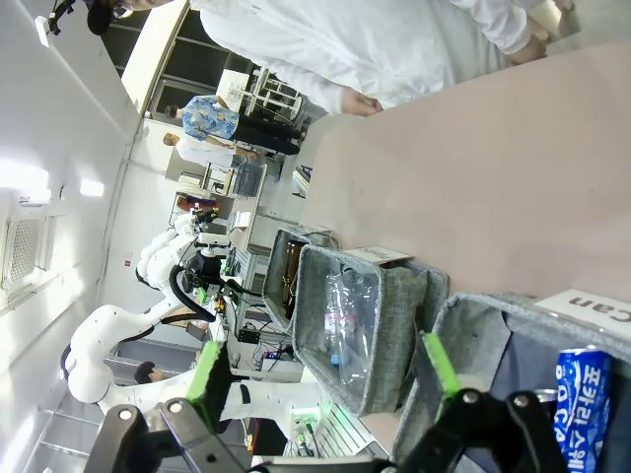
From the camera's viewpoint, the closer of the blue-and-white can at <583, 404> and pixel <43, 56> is the blue-and-white can at <583, 404>.
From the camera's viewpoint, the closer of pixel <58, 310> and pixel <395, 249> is pixel <395, 249>.
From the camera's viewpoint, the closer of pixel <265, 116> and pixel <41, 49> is pixel <41, 49>.
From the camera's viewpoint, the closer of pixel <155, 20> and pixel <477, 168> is pixel <477, 168>.
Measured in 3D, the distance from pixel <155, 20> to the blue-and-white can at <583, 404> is 5.69 m.
